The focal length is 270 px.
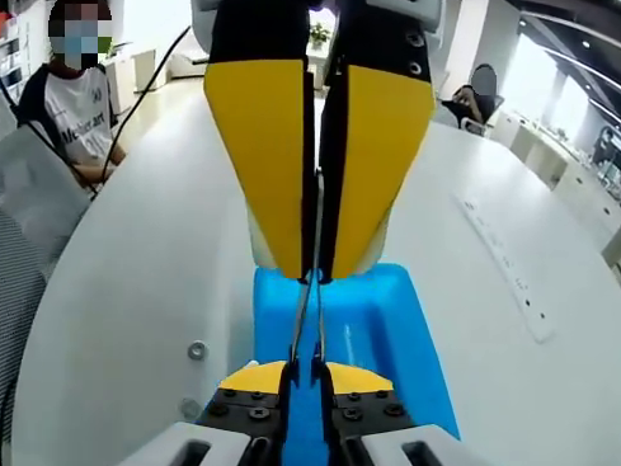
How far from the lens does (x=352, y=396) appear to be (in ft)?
0.245

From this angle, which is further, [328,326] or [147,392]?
[328,326]

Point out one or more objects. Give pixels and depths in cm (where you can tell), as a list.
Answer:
- person [71, 99]
- container [407, 338]: 18.9 cm

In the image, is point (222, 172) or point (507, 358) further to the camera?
point (222, 172)

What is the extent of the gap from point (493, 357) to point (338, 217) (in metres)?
0.272

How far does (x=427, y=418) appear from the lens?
5.59 inches

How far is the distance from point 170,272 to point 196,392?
0.121 meters

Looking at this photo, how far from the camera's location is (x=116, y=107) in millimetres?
2304

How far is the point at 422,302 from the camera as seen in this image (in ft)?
0.828

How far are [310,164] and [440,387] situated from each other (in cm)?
16.8

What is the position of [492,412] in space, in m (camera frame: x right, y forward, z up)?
(0.171, 0.165, -0.164)

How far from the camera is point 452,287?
0.272m

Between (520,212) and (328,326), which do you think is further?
(520,212)

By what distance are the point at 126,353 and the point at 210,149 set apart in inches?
13.77

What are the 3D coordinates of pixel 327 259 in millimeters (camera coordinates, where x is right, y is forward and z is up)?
(4, 62, -6)

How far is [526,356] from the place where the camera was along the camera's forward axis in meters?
0.210

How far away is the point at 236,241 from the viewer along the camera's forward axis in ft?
0.909

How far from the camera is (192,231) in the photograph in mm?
279
